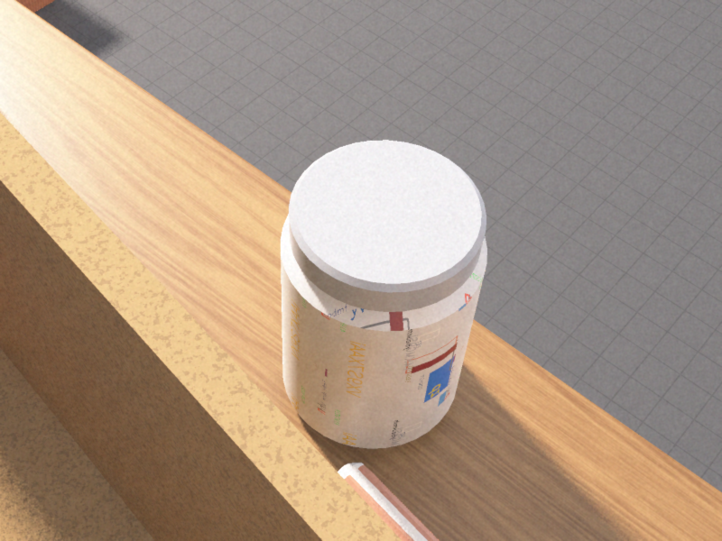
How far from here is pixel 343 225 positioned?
0.35 m

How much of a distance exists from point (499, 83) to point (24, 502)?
1.20 meters

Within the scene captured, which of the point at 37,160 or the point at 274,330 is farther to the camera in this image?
the point at 274,330

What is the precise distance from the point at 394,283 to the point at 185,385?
110mm

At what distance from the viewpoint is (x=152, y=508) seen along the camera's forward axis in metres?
0.36

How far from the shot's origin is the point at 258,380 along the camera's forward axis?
43.8 centimetres

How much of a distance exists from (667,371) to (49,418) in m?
0.93

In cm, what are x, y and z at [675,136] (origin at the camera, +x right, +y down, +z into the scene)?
(43.4, -18.5, 145.0)

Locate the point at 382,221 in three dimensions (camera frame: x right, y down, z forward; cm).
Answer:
(0.7, -1.6, 35.1)

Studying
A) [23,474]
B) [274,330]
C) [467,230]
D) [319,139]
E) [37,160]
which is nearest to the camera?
[37,160]

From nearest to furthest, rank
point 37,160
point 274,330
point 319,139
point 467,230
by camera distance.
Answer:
1. point 37,160
2. point 467,230
3. point 274,330
4. point 319,139

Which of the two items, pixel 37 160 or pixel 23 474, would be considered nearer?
pixel 37 160

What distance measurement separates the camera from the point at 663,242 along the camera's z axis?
133.6 cm

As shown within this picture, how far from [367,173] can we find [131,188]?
17.4 cm

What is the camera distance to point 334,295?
34.5 cm

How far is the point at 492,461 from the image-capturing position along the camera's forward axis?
42.1cm

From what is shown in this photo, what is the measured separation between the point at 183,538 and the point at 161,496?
1.9 cm

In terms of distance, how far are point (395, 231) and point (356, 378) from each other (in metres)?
0.06

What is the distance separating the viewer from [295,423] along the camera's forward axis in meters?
0.43

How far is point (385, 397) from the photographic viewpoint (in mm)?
383

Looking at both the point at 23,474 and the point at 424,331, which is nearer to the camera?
the point at 424,331

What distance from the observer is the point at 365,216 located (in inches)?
13.84

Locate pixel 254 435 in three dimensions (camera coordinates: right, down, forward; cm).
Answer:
(-2.4, 3.7, 23.3)
